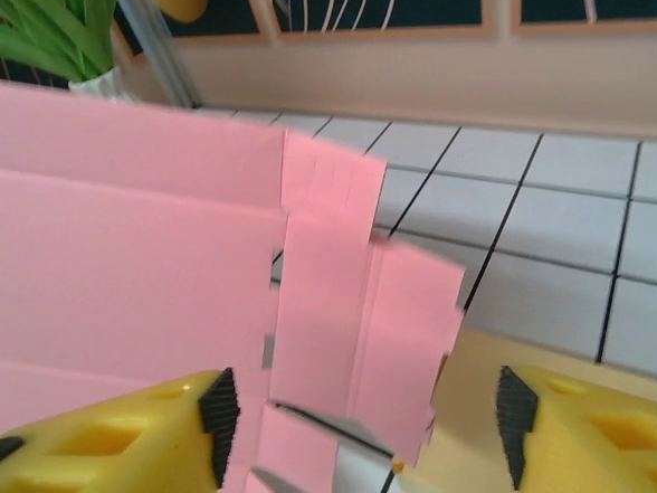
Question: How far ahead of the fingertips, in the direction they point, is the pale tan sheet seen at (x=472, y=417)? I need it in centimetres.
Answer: 11.1 centimetres

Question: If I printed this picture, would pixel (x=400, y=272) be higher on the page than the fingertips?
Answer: yes

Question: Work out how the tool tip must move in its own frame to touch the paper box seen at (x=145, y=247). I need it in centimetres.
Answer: 9.6 centimetres to the left; 2.1 centimetres down; 10.1 centimetres forward

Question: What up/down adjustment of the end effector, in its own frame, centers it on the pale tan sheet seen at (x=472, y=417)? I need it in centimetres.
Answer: 13.8 centimetres down

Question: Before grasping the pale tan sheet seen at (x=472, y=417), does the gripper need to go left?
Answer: no

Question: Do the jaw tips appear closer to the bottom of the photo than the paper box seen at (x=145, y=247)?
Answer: yes

